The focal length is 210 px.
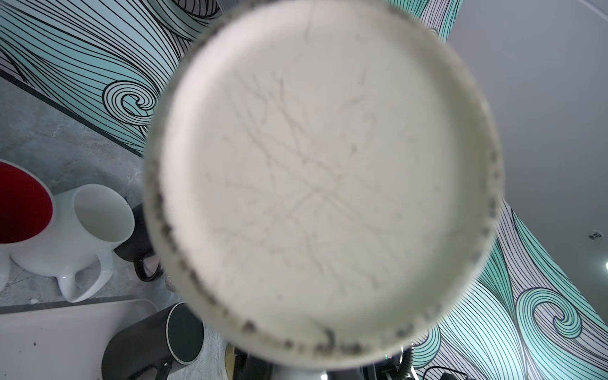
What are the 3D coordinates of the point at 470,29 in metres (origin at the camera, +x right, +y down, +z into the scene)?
(0.551, -0.501, 0.686)

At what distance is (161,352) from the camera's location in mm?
272

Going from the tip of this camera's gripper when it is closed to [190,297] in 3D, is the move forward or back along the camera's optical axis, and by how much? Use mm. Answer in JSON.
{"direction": "back", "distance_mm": 19}

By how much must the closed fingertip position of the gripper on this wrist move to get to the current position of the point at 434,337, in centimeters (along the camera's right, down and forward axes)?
(41.3, 35.1, 55.4)

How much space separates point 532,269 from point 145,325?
0.998m

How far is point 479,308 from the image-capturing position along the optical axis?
647 millimetres

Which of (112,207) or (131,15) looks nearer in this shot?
(112,207)

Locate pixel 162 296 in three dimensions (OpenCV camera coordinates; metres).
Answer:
(-0.271, 0.186, 0.421)

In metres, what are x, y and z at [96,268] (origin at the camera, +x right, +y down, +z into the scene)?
(-0.311, 0.104, 0.325)

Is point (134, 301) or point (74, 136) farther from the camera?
point (74, 136)

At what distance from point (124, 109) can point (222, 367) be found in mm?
585

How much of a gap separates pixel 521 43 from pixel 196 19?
2.987 ft

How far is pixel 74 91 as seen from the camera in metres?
0.401

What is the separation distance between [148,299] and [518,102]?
113.1cm

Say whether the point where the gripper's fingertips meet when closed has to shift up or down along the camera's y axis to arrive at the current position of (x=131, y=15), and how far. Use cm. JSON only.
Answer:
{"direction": "up", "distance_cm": 33.1}

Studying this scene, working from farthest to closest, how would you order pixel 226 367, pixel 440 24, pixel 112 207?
1. pixel 440 24
2. pixel 226 367
3. pixel 112 207

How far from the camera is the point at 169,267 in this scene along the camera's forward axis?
0.251ft

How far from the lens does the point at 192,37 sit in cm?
41.1

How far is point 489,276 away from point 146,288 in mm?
921

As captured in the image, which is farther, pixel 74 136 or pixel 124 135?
pixel 124 135

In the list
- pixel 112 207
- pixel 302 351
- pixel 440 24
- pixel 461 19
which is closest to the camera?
pixel 302 351

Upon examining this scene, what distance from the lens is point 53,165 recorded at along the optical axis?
1.087ft

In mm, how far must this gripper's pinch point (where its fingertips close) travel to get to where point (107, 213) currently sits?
358

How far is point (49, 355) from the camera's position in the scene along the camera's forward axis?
24.0cm

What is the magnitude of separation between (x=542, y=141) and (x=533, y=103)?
0.387 ft

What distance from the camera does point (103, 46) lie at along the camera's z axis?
37.0 centimetres

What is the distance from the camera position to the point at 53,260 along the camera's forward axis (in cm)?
25.1
